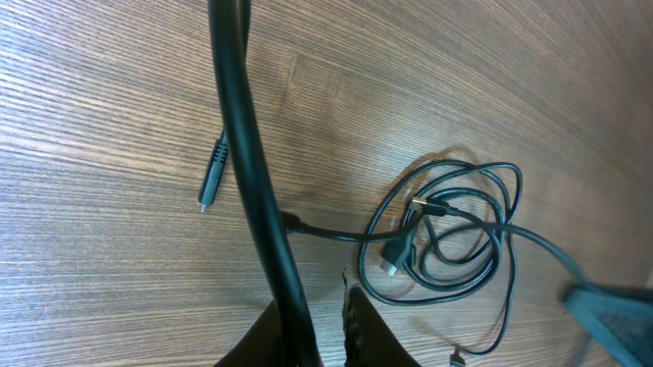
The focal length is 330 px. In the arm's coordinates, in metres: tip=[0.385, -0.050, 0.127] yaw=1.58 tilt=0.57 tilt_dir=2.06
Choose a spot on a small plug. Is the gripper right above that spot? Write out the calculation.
Small plug: at (207, 189)
Going straight down, the gripper lands at: (219, 196)
Offset right in the image ≈ -0.008 m
Offset up in the image ≈ 0.007 m
Image right, in the arm's axes = (cos(yaw), sin(yaw)) = (cos(1.58), sin(1.58)) = (-0.009, 1.000)
Image up, in the arm's axes = (-sin(yaw), cos(yaw)) = (-1.000, -0.009)
Move = offset right * image right + offset up * image up = -0.008 * (-0.009, 1.000) + 0.007 * (-1.000, -0.009) = (-0.007, -0.008) m
Goal = tip + move = (0.385, -0.050) + (-0.007, -0.008) = (0.378, -0.058) m
Length of the move = sqrt((-0.007)^2 + (-0.008)^2) = 0.011 m
Lined up (within 0.02 m)? 0.011 < 0.02, so yes
